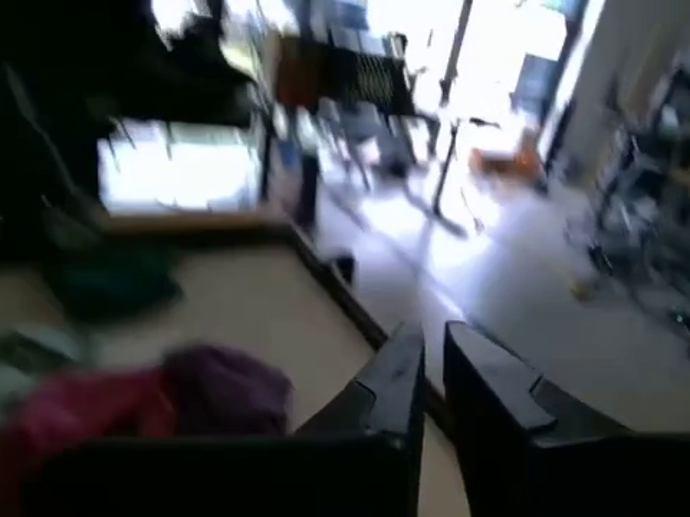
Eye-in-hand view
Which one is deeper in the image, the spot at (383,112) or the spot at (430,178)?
The spot at (430,178).
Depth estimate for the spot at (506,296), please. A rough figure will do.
Roughly 8 feet.
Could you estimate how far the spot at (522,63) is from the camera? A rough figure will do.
Roughly 12 feet.
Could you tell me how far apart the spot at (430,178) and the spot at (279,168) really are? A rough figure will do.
Roughly 5 feet.
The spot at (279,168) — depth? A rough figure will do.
Roughly 10 feet.
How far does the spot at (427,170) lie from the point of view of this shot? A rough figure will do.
Roughly 14 feet.
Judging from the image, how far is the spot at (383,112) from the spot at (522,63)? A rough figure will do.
Roughly 6 feet.
